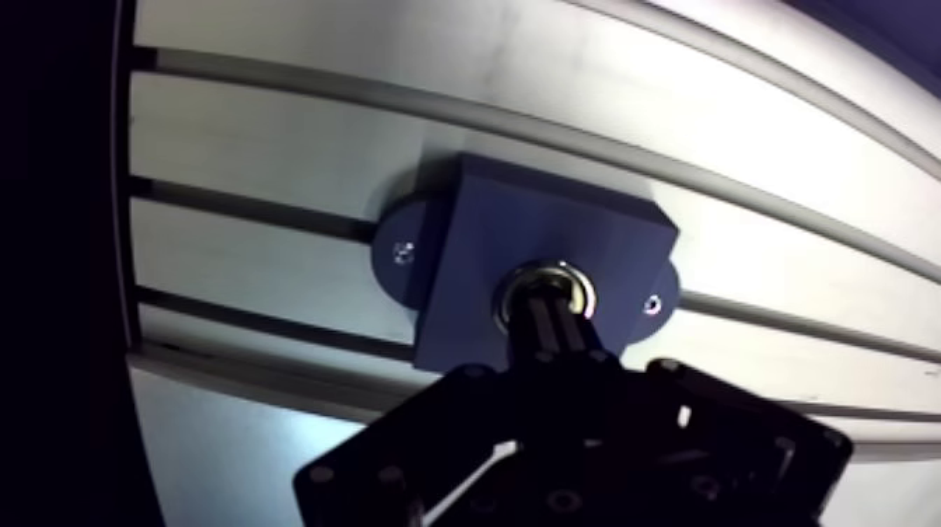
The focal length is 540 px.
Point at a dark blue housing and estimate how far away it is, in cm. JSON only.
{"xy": [560, 224], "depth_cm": 16.6}
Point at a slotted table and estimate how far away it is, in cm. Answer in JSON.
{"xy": [280, 156], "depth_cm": 17.7}
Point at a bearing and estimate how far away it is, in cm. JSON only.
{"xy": [525, 279], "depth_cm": 17.2}
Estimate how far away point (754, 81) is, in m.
0.16
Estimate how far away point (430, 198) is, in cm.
17.7
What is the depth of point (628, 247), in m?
0.17
